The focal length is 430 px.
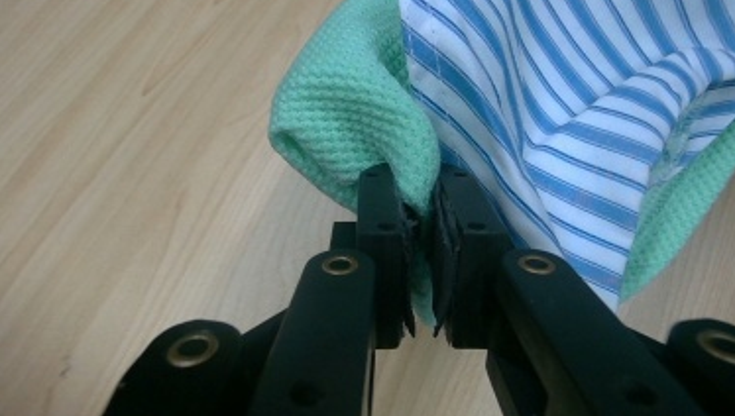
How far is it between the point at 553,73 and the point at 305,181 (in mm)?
140

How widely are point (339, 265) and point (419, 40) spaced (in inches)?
2.26

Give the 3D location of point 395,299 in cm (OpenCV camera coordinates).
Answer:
(0.6, 1.8, 8.2)

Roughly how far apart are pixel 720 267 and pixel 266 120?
0.788ft

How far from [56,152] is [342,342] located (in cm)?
27.4

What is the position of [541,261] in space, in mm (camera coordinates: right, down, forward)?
(31, 9, 74)

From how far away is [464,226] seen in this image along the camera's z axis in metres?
0.08

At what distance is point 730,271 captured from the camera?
0.19 metres

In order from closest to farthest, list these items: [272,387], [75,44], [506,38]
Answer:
[272,387] → [506,38] → [75,44]

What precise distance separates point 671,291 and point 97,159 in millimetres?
309

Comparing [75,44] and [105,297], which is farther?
[75,44]

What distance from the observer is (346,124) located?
10.3 cm

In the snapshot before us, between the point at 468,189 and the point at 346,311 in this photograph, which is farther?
the point at 468,189

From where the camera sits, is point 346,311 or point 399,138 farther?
point 399,138

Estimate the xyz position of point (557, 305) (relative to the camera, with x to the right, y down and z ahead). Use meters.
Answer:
(0.028, 0.014, 0.062)

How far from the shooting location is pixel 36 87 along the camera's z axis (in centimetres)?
27.5

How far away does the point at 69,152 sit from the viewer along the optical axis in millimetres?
255

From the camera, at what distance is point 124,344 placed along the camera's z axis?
8.39 inches

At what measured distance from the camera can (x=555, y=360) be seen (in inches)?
2.10

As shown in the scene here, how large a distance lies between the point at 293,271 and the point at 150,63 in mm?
167

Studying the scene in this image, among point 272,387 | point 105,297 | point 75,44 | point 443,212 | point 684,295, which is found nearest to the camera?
point 272,387

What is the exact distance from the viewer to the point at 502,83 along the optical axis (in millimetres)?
110

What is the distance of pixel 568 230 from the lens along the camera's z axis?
0.10 m
